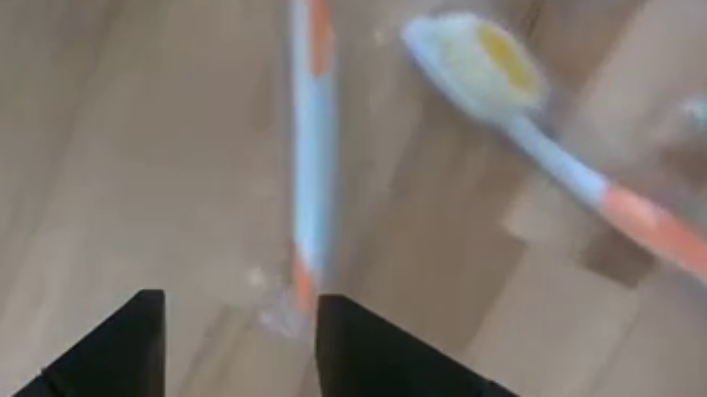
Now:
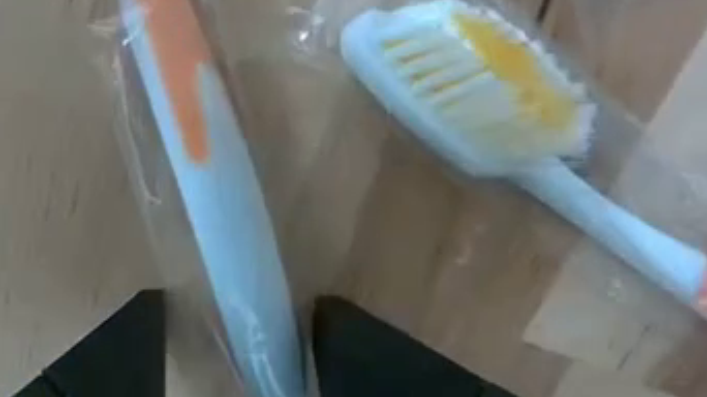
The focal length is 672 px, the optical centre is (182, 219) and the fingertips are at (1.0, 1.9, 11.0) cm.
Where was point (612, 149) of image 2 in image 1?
[557, 110]
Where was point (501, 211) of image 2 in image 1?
[490, 142]
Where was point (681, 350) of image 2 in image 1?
[594, 240]
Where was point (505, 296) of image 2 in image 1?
[490, 196]
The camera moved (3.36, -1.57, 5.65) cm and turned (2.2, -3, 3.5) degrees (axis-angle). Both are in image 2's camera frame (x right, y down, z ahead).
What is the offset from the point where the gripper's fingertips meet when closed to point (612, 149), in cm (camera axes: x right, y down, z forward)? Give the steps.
Match in image 1: (557, 110)
Lens distortion: small, but the parallax is too slight for a reliable depth
Depth ≈ 9.4 cm
Right of the camera = (x − centre x) × depth ÷ focal length = (612 − 182) × 9.4 ÷ 672 = 6.0 cm
Down from the camera = (y − centre y) × depth ÷ focal length = (149 − 219) × 9.4 ÷ 672 = -1.0 cm
From the fingertips = (right, down, depth) − fingertips = (6.0, -1.0, 9.4) − (1.0, 1.9, 11.0) = (5.0, -2.9, -1.6) cm
Between the fingers? no
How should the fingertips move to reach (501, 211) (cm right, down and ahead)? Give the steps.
Match in image 1: (490, 142)
Lens distortion: small
Without the rotation = (490, 142) rotated by (-2.2, 3, -3.5) degrees = (528, 146)
Shift in y = 146 − 211 = -65 px
Pixels from centre = 146 − 219 = -73 px
Depth = (focal length × move down − pixels from centre × move ahead) ÷ shift = (672 × (-1.57) − (-73) × 5.65) ÷ (-65) = (-1055.04 − (-412.45)) ÷ (-65) = -642.59 ÷ (-65) = 9.9 cm
Right of the camera = (x − centre x) × depth ÷ focal length = (501 − 182) × 9.9 ÷ 672 = 4.7 cm
Down from the camera = (y − centre y) × depth ÷ focal length = (211 − 219) × 9.9 ÷ 672 = -0.1 cm
From the fingertips = (right, down, depth) − fingertips = (4.7, -0.1, 9.9) − (1.0, 1.9, 11.0) = (3.7, -2.0, -1.1) cm
Between the fingers? no
